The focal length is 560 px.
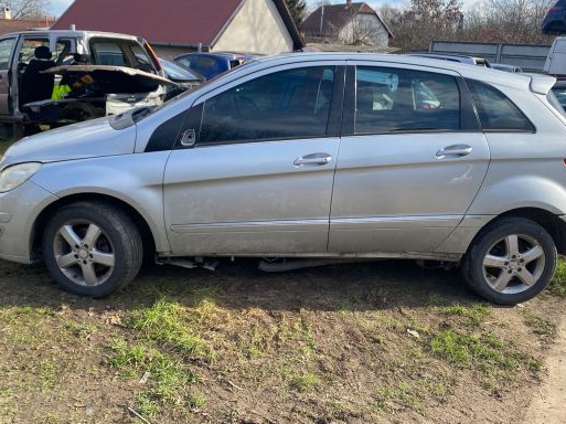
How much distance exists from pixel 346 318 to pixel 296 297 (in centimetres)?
46

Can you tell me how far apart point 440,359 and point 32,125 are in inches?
313

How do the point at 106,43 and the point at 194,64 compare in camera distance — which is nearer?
the point at 106,43

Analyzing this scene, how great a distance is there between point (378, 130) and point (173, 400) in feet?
7.20

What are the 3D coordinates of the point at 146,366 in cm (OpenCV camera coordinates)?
(-78, 88, 324)

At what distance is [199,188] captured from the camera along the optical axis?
12.6 feet

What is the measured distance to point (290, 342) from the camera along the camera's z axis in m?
3.58

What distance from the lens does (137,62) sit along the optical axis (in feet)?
29.4

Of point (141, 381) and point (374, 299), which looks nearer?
point (141, 381)

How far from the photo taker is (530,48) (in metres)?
16.0

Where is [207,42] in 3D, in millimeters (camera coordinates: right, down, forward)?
(-3187, -7199, 23959)

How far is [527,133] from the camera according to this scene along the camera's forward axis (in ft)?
13.1

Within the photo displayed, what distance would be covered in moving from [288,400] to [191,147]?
1.79 metres

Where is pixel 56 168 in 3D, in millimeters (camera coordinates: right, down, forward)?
(-1544, -298, 3867)

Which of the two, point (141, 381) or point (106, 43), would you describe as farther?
point (106, 43)

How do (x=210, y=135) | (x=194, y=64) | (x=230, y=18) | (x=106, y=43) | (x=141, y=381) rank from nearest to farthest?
(x=141, y=381), (x=210, y=135), (x=106, y=43), (x=194, y=64), (x=230, y=18)

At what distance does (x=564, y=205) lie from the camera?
159 inches

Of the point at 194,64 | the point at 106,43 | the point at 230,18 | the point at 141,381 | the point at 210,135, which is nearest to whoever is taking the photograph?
the point at 141,381

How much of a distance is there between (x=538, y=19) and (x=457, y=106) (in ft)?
114

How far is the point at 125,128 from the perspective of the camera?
401cm

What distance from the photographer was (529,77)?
4.27m

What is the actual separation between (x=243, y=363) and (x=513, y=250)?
7.07ft

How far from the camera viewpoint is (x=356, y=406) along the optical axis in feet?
9.79
